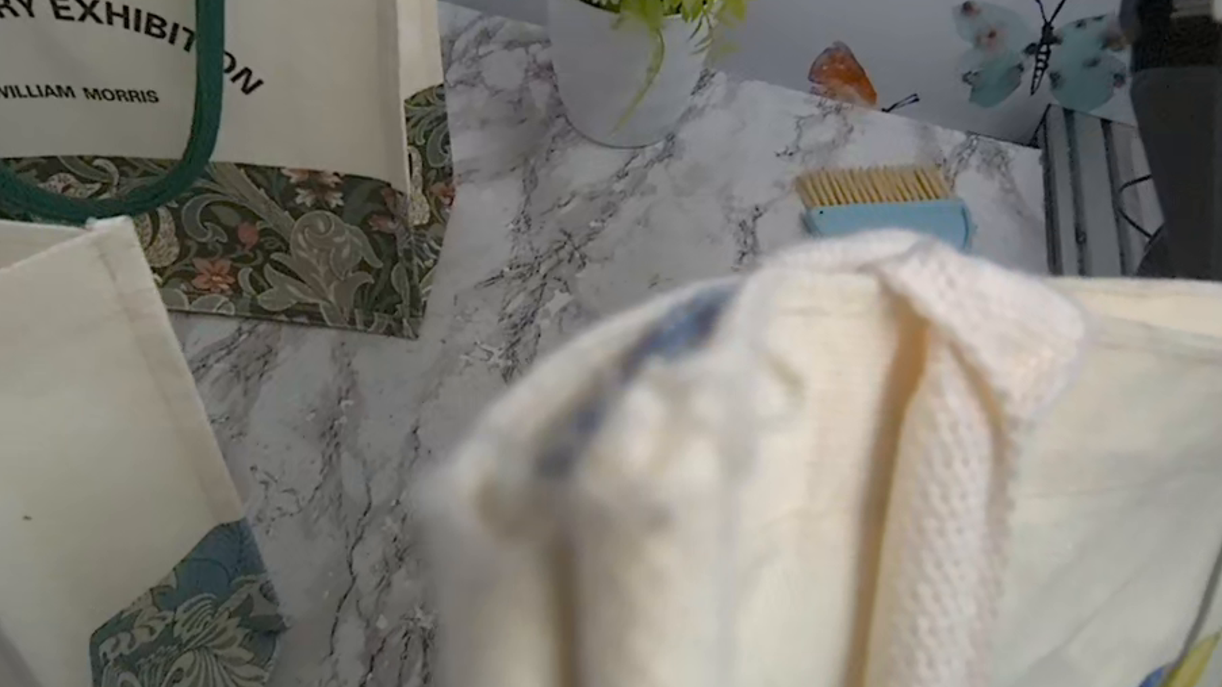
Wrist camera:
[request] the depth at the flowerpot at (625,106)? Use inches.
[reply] 25.2 in from the camera.
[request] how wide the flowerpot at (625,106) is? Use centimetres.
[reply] I'd say 10.1 cm.
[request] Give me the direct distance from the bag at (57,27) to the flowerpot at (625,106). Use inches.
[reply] Just about 13.7 in.
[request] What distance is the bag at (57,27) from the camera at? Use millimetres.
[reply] Maybe 423 mm.
